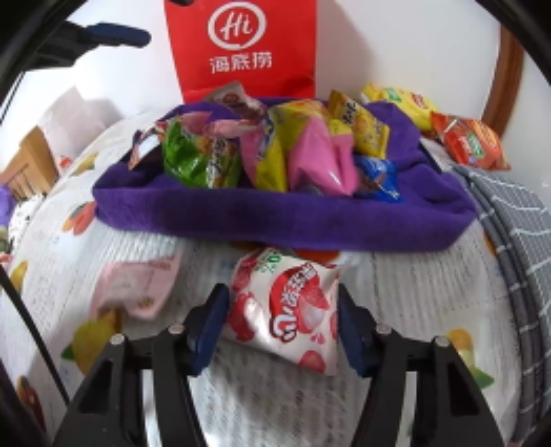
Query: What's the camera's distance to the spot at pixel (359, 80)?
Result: 32.9 cm
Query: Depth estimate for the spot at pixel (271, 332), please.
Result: 9.8 cm
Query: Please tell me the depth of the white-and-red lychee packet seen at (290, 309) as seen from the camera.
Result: 10.2 cm
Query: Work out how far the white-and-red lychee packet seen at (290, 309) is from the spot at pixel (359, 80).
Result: 45.0 cm
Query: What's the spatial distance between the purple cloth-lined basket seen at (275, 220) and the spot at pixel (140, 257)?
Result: 11.2 cm
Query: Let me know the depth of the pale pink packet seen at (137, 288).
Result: 10.3 cm
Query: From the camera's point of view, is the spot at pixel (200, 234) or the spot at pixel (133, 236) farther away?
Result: the spot at pixel (133, 236)
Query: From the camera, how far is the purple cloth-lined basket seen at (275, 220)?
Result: 12.3 cm
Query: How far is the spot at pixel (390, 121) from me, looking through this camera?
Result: 21.7 cm
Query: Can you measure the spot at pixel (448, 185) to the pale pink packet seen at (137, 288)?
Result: 23.6 cm
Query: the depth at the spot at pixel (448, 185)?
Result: 12.9 cm
